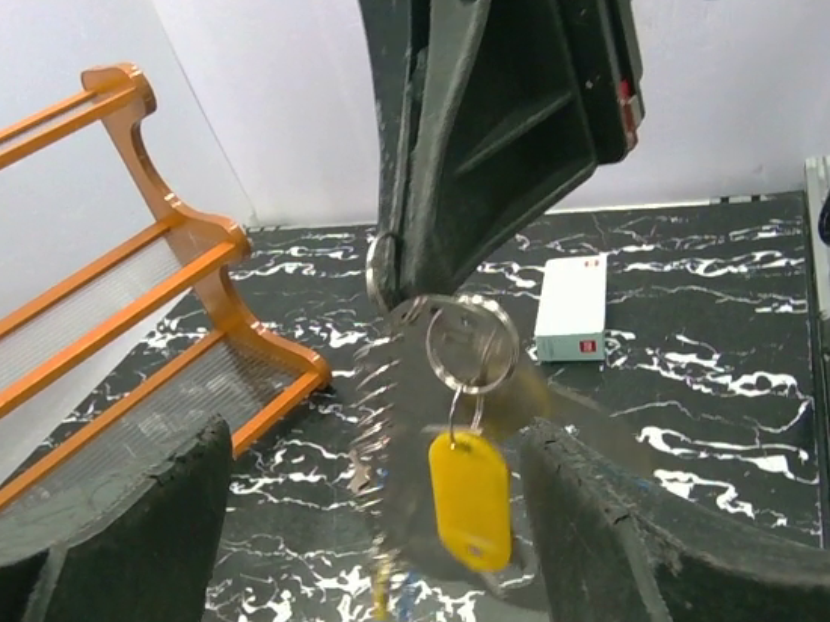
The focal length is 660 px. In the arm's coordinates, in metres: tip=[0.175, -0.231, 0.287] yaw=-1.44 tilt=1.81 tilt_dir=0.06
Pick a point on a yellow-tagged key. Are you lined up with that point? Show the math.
Yellow-tagged key: pixel (468, 464)
Spot straight below the gripper: (392, 476)
Offset right in the picture: about 0.019 m
Offset up in the picture: about -0.004 m
Picture right, in the arm's axes = (cos(yaw), sin(yaw)) = (cos(-1.44), sin(-1.44)) = (0.130, -0.991)
Picture up, in the arm's axes = (-sin(yaw), cos(yaw)) = (0.991, 0.130)
Move = offset right * picture right + offset up * picture up = 0.019 * (0.130, -0.991) + (-0.004) * (0.991, 0.130) = (-0.001, -0.019) m
New position = tip + move = (0.175, -0.231) + (-0.001, -0.019) = (0.174, -0.250) m
Length of the move = sqrt((-0.001)^2 + (-0.019)^2) = 0.019 m
Lined up (within 0.02 m)? 0.019 < 0.02, so yes
